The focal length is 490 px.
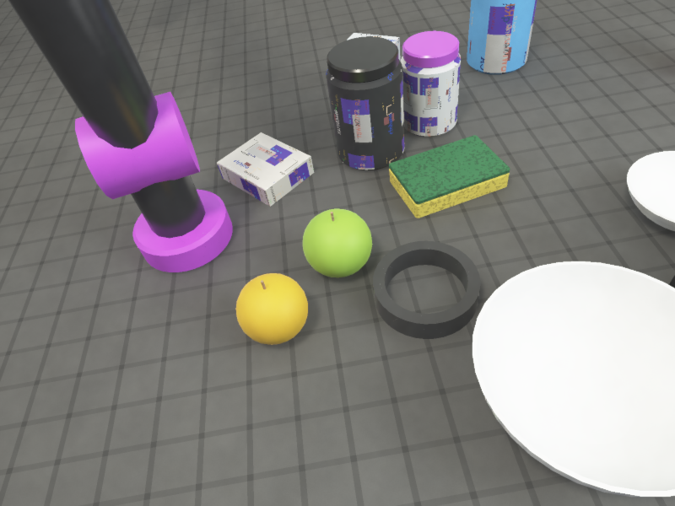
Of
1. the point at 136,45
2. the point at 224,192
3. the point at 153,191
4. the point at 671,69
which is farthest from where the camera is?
the point at 136,45

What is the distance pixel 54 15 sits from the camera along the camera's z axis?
0.326m

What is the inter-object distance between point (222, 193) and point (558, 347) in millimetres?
414

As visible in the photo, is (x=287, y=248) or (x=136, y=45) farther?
(x=136, y=45)

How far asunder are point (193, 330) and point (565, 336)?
338 millimetres

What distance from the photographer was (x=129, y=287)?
1.724ft

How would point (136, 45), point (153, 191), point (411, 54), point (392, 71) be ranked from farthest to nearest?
point (136, 45), point (411, 54), point (392, 71), point (153, 191)

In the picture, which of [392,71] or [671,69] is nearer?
[392,71]

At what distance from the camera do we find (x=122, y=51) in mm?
375

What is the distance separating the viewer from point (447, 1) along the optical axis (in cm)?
90.3

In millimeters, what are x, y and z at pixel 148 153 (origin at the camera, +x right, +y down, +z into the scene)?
(-167, -88, 434)

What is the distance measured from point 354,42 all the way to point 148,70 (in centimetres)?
48.2

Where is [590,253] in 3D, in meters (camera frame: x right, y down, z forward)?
(0.247, 0.000, 0.479)

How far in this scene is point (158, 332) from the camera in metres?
0.480

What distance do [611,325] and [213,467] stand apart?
340 millimetres

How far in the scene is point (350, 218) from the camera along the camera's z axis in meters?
0.467

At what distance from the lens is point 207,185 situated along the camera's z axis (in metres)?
0.627

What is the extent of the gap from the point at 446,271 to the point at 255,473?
9.95 inches

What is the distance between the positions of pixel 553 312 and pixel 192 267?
0.355 metres

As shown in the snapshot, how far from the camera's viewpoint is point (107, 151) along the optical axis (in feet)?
1.398

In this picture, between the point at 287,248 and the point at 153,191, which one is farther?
the point at 287,248

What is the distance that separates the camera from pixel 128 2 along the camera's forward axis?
1106 millimetres

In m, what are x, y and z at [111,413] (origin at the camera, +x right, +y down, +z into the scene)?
(-0.197, 0.140, 0.428)
